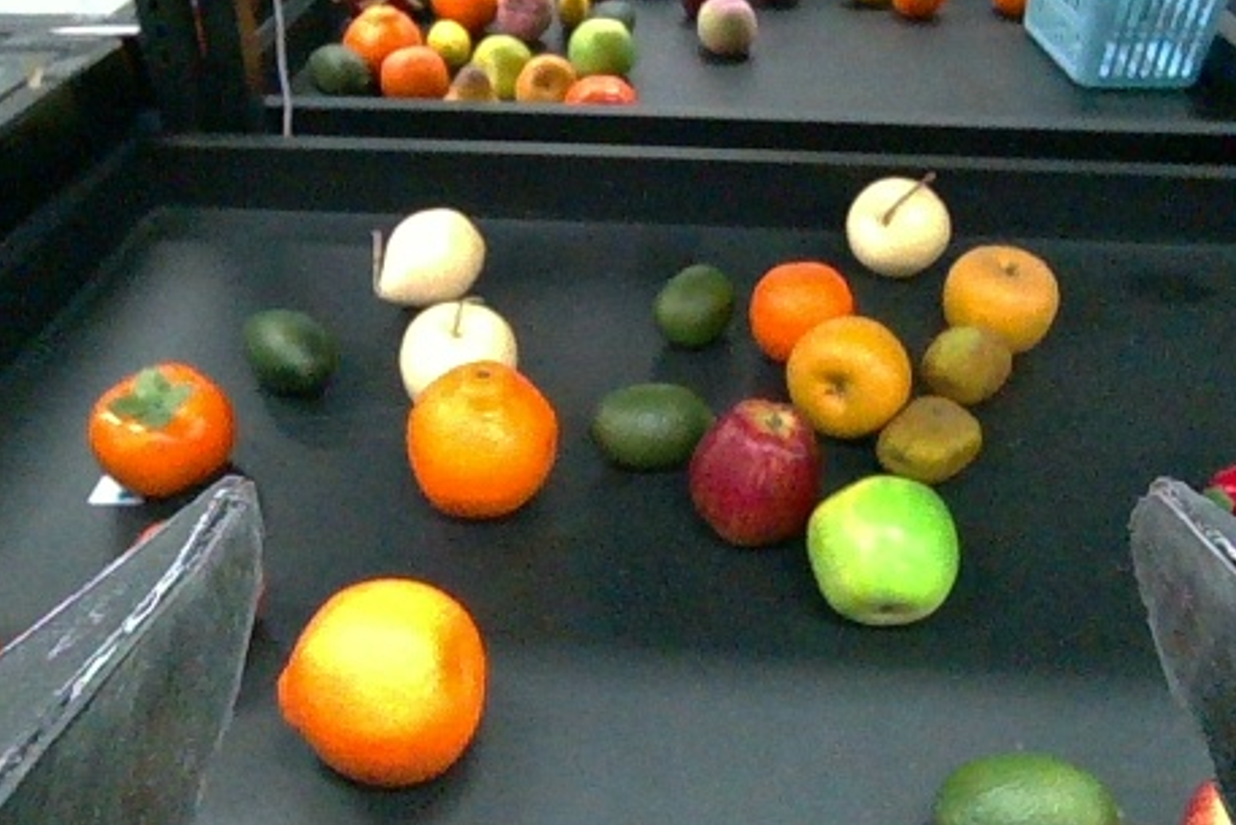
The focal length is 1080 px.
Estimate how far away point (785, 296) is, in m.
0.828
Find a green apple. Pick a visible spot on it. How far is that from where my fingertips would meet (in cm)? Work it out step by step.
Where the fingertips would meet: pixel (682, 522), depth ≈ 10.0 cm
Green apple: pixel (883, 550), depth ≈ 58.8 cm
Ahead = object depth - fingertip depth = 58.8 - 10.0 = 48.8 cm
Right of the fingertips ≈ 14.8 cm
Down from the fingertips ≈ 12.5 cm
Total distance = √(ahead² + right² + down²) = √(48.8² + 14.8² + 12.5²) = 52.5 cm
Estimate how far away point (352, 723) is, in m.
0.491
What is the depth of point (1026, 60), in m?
1.525
